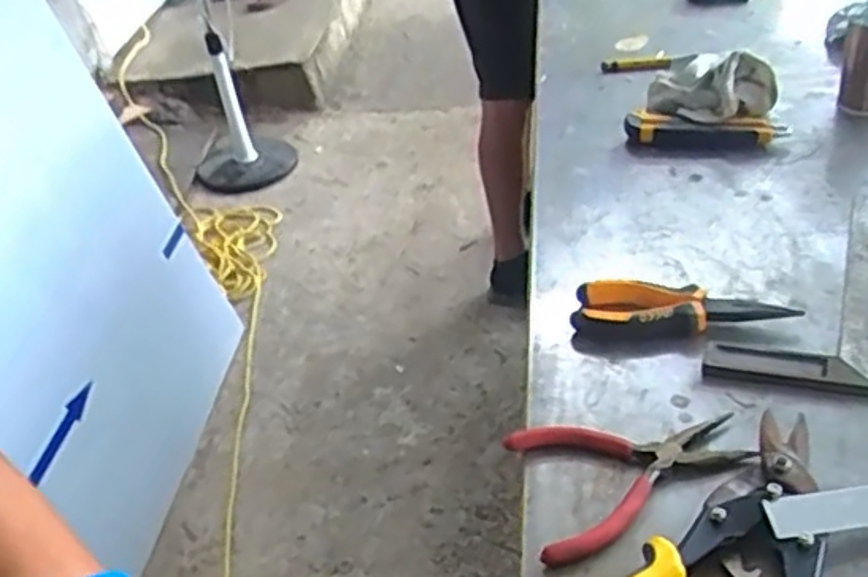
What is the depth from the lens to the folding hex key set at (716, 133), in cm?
83.5
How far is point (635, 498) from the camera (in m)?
0.536
